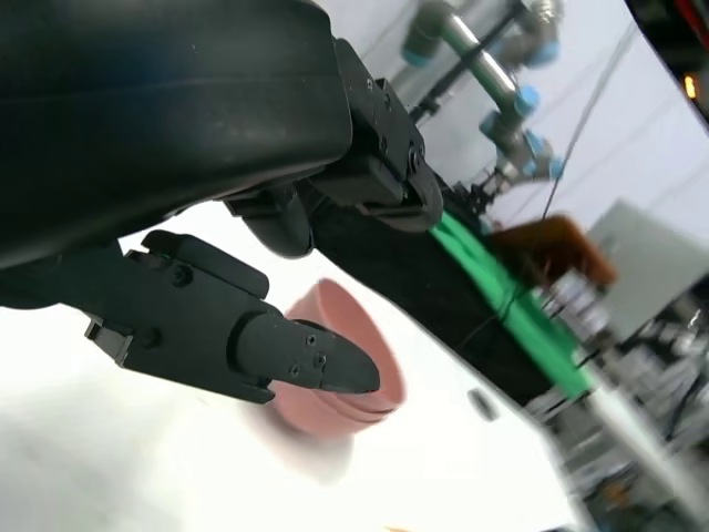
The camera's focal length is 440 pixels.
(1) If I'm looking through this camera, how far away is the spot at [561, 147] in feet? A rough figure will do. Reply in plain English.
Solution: Roughly 7 feet from the viewpoint.
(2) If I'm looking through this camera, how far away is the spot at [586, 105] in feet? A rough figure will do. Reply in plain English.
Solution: Roughly 7 feet from the viewpoint.
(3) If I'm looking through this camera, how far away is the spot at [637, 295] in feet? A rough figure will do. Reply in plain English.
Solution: Roughly 5 feet from the viewpoint.
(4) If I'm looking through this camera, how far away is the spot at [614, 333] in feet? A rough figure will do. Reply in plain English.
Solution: Roughly 5 feet from the viewpoint.
